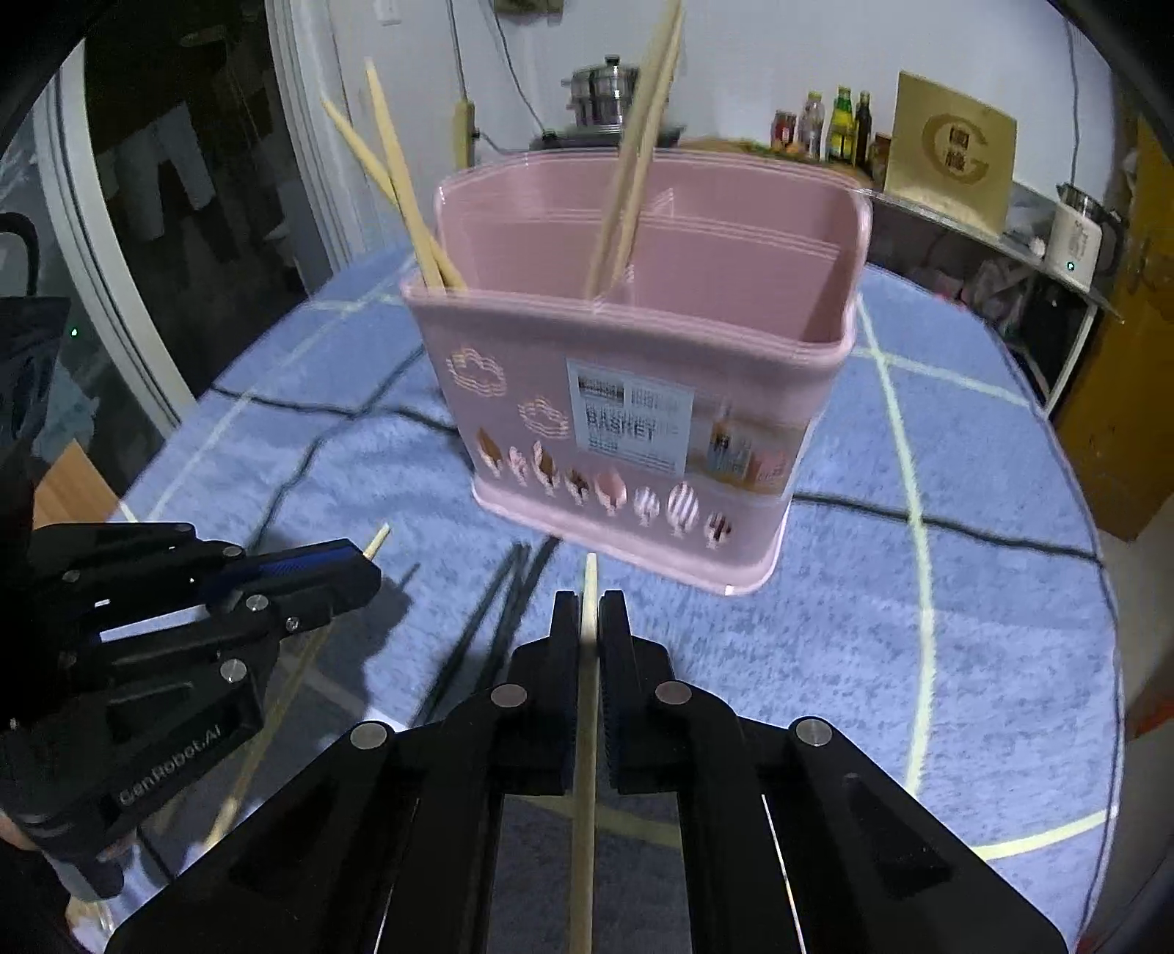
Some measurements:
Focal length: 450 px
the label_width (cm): 3.8
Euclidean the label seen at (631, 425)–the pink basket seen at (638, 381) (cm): 1.8
